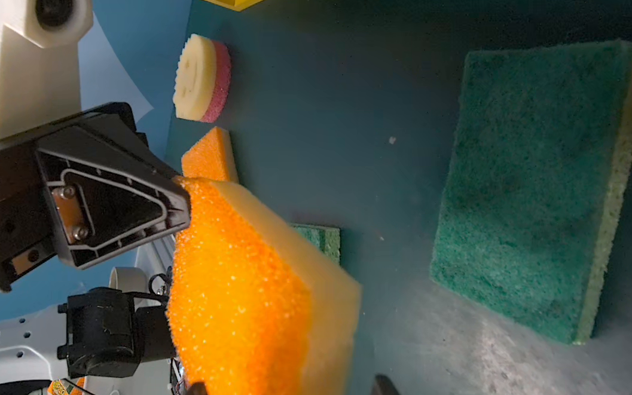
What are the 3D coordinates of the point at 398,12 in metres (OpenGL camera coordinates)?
(0.056, 0.120, -0.275)

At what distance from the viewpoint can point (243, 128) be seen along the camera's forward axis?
1.467 feet

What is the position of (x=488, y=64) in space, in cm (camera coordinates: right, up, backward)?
(8.4, 6.2, -20.3)

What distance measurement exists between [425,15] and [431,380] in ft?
0.681

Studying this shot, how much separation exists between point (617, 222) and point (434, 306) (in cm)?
10.1

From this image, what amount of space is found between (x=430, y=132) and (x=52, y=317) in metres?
0.427

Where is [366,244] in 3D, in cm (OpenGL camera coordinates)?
(3.5, -2.9, -29.0)

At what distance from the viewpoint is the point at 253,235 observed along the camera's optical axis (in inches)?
4.43

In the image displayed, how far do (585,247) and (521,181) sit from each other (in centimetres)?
3.5

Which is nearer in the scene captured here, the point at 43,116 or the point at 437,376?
the point at 43,116

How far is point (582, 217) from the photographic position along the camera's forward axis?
170 millimetres

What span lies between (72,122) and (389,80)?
0.650 ft

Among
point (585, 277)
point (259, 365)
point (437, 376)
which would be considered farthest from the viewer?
point (437, 376)

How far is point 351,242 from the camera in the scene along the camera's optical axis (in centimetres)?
30.3

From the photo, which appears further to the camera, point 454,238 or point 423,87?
point 423,87

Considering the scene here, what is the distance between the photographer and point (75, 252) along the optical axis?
0.618 feet

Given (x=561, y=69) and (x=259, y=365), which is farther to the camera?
(x=561, y=69)

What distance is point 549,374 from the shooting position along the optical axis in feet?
0.654

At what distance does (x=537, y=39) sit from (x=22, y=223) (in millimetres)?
261

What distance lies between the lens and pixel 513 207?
192mm

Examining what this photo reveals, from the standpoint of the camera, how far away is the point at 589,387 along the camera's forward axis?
18.7 cm

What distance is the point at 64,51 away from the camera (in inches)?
6.96

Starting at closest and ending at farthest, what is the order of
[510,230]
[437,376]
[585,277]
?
[585,277] < [510,230] < [437,376]
